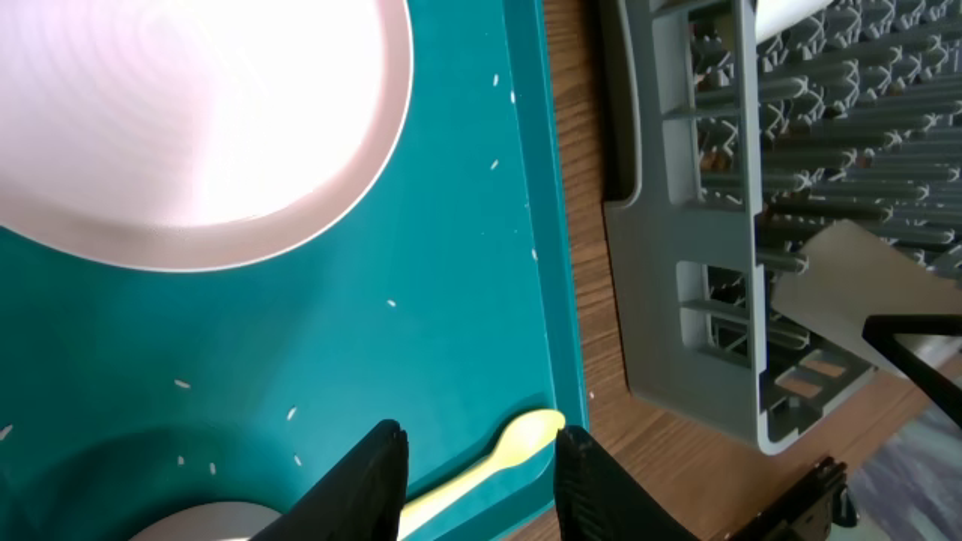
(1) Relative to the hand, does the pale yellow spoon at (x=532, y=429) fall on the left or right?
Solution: Right.
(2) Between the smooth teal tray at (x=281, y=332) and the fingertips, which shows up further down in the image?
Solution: The fingertips.
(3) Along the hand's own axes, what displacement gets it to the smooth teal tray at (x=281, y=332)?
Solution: Left by 9.8 centimeters / down by 6.1 centimeters / forward by 13.2 centimeters.
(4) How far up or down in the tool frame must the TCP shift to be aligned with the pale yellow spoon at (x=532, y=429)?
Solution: Down by 16.1 centimeters.
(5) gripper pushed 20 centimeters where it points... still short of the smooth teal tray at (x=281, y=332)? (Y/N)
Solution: N.
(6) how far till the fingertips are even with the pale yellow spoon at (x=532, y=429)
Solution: 17.2 centimeters.
